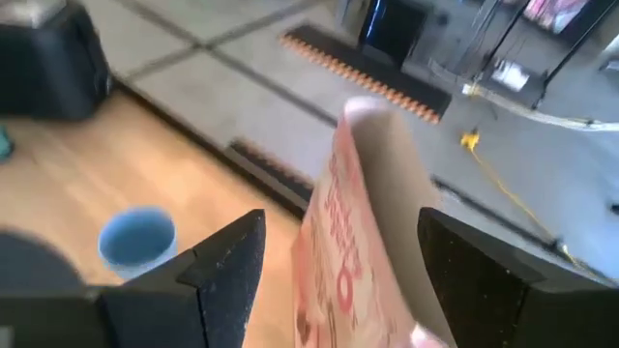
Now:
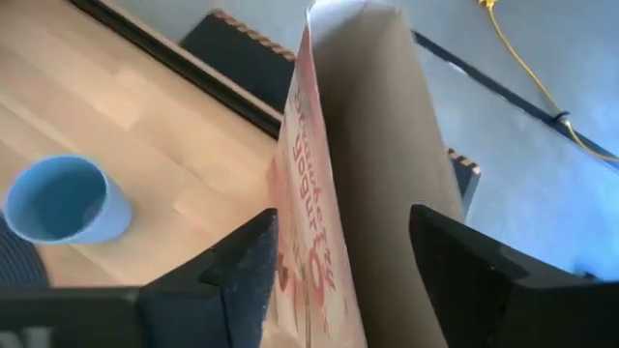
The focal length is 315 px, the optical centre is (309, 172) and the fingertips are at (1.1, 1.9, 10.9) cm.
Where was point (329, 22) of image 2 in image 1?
[356, 117]
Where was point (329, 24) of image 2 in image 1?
[356, 120]
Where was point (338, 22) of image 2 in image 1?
[361, 118]
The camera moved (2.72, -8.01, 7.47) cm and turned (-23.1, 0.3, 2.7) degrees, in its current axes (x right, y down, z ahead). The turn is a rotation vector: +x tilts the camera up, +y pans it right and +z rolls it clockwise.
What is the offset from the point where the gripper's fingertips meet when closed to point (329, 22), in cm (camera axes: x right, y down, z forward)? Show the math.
Match in image 1: (356, 117)
Lens distortion: small
With the camera's turn undone = (356, 117) rotated by (23.1, -0.3, -2.7) degrees = (356, -35)
Disparity in y = -35 - 22 = -57 px
Pixels from centre = -35 - 172 = -207 px
Depth = (focal length · move down - pixels from centre · move ahead) / disparity = (315 · (-8.01) - (-207) · 7.47) / (-57) = (-2523.15 - (-1546.29)) / (-57) = -976.86 / (-57) = 17.1 cm
Right of the camera = (x - centre x) · depth / focal length = (329 - 309) · 17.1 / 315 = 1.1 cm
Down from the camera = (y - centre y) · depth / focal length = (22 - 172) · 17.1 / 315 = -8.1 cm
Offset = (right, down, depth) - fingertips = (1.1, -8.1, 17.1) - (1.1, 1.9, 10.9) = (0.0, -10.0, 6.2) cm
If I closed now, would that point be between the fingertips? no
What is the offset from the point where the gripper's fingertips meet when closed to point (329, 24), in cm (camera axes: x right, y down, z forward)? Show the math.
Match in image 1: (356, 120)
Lens distortion: small
With the camera's turn undone = (356, 120) rotated by (23.1, -0.3, -2.7) degrees = (356, -31)
Disparity in y = -31 - 24 = -55 px
Pixels from centre = -31 - 172 = -203 px
Depth = (focal length · move down - pixels from centre · move ahead) / disparity = (315 · (-8.01) - (-203) · 7.47) / (-55) = (-2523.15 - (-1516.41)) / (-55) = -1006.74 / (-55) = 18.3 cm
Right of the camera = (x - centre x) · depth / focal length = (329 - 309) · 18.3 / 315 = 1.2 cm
Down from the camera = (y - centre y) · depth / focal length = (24 - 172) · 18.3 / 315 = -8.6 cm
Offset = (right, down, depth) - fingertips = (1.2, -8.6, 18.3) - (1.1, 1.9, 10.9) = (0.1, -10.5, 7.4) cm
If I closed now, would that point be between the fingertips? no
